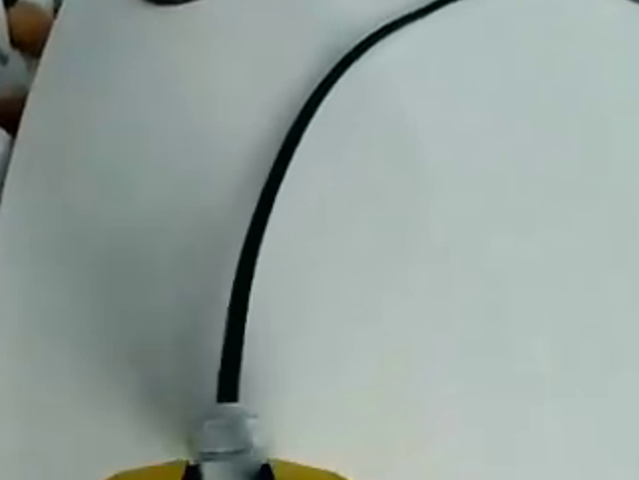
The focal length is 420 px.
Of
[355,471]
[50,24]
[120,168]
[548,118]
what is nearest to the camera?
[355,471]

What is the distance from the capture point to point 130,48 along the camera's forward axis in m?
0.228

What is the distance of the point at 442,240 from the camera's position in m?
0.159

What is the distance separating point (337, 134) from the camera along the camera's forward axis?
18.5 cm

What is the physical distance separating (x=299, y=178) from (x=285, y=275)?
44 millimetres

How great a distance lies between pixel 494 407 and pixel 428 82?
156 millimetres

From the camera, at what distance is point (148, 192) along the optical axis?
169 millimetres

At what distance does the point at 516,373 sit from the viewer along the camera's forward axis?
5.22 inches

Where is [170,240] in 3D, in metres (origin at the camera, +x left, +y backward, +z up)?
(0.058, -0.157, 0.000)

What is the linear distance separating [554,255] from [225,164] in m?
0.145

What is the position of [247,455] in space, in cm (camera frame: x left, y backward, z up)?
(1.7, -10.2, -5.8)

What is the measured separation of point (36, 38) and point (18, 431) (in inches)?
25.40

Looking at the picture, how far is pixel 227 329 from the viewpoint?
5.21 inches

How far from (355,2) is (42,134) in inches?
8.33

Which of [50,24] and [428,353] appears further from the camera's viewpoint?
[50,24]

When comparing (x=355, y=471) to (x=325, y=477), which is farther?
(x=355, y=471)

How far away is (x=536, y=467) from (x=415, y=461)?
0.046 meters

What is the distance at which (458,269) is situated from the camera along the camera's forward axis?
0.152 meters

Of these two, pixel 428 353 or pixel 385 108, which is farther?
pixel 385 108

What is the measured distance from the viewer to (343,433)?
0.403 ft

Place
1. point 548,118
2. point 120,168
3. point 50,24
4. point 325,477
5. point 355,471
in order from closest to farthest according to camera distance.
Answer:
point 325,477 → point 355,471 → point 120,168 → point 548,118 → point 50,24

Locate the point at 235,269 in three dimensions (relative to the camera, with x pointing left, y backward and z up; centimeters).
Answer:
(3.0, -15.1, -1.1)

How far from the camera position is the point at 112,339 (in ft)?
0.445
